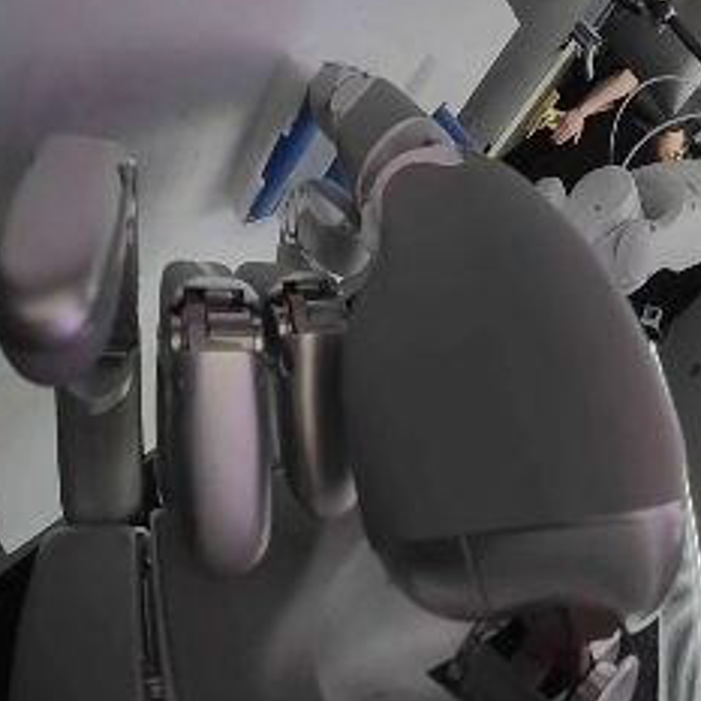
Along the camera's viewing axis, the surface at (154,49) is 0.077 m out.
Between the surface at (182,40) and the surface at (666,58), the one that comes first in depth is the surface at (182,40).
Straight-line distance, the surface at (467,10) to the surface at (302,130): 0.137 m.
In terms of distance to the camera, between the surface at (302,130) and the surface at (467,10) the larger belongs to the surface at (467,10).
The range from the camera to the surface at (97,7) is 0.058 m.
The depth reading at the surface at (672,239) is 0.349 m.
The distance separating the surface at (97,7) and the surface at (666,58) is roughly 1.667 m.
